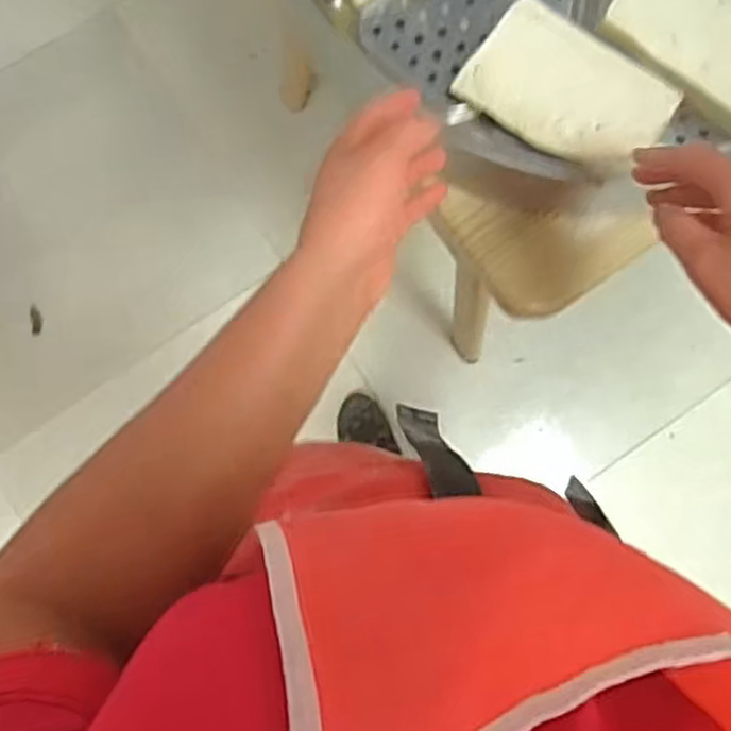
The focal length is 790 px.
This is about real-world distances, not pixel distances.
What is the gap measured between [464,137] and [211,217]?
37.58 inches

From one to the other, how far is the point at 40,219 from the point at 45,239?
3.7 cm

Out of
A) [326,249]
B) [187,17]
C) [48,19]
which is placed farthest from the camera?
[48,19]

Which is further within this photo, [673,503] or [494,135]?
[673,503]

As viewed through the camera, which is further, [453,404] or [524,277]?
[453,404]

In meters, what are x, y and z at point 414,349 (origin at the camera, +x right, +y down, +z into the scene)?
(0.084, -0.031, 1.348)

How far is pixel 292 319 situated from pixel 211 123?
1.17 metres

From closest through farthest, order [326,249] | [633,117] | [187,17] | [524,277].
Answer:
[326,249] → [633,117] → [524,277] → [187,17]

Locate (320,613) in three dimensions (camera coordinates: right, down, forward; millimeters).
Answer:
(-13, 70, 236)

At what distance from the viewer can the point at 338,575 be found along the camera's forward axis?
249mm

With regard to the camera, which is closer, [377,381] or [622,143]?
[622,143]

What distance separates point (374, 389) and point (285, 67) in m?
0.60

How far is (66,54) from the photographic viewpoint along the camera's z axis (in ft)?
4.50

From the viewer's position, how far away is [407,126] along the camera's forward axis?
0.41m

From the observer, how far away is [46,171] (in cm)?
140.7

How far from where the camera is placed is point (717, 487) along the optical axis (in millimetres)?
1313

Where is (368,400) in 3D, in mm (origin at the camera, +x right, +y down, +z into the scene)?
(4, 53, 1304)

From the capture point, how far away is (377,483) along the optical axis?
46.7 cm

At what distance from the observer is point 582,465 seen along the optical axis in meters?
1.35

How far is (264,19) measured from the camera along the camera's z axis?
52.86 inches

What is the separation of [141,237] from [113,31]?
14.76 inches

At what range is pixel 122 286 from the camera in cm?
145.4

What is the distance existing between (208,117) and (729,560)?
46.41 inches
